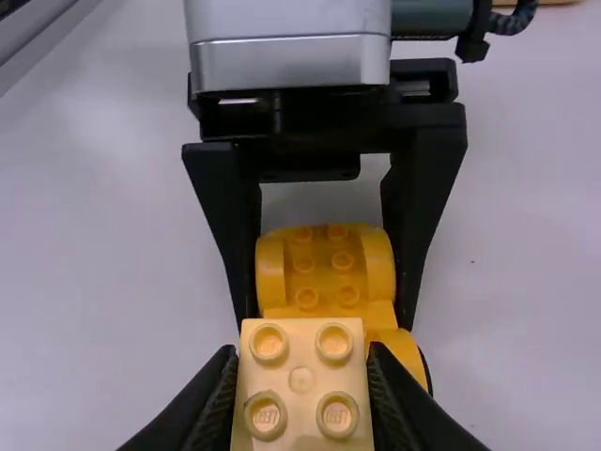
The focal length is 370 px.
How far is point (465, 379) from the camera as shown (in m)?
0.14

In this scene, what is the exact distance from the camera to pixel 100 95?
0.984 ft

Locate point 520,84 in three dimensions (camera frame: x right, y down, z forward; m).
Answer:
(0.168, -0.112, 0.280)

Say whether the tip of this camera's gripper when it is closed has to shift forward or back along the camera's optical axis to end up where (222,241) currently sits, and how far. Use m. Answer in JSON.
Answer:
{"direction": "forward", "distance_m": 0.046}

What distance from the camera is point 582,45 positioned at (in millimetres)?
313

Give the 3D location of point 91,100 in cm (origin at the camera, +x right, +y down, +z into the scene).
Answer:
(-17.1, -10.5, 29.6)

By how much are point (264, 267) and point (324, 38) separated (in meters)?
0.09

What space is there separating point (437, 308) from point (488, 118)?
15.8 centimetres

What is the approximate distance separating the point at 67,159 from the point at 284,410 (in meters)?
0.24

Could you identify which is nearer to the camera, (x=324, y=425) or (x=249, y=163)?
(x=324, y=425)

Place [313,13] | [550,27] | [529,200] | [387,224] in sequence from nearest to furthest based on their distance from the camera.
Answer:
[313,13]
[387,224]
[529,200]
[550,27]

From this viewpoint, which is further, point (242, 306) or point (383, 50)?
point (242, 306)

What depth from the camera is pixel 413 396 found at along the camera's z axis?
0.07 m

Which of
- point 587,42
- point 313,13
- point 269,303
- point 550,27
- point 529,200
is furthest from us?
point 550,27

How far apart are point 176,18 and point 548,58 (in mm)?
364

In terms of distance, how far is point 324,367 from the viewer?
9.3 cm

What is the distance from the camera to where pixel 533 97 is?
268 millimetres

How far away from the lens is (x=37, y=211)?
0.714 feet

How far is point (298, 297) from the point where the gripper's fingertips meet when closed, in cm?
5.0

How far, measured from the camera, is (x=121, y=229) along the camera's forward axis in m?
0.20

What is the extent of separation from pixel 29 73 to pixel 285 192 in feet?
0.94

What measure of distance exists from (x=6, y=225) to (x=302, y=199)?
0.17 m

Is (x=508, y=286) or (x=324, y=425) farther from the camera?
(x=508, y=286)

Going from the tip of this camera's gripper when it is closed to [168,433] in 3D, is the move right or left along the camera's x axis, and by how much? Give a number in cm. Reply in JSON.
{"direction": "left", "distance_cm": 2.1}

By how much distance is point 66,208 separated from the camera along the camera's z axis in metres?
0.22

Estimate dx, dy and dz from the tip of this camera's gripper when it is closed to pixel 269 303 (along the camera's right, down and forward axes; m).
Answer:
(-0.013, -0.006, 0.050)

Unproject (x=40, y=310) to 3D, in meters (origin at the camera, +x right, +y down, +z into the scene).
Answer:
(-0.125, 0.039, 0.175)
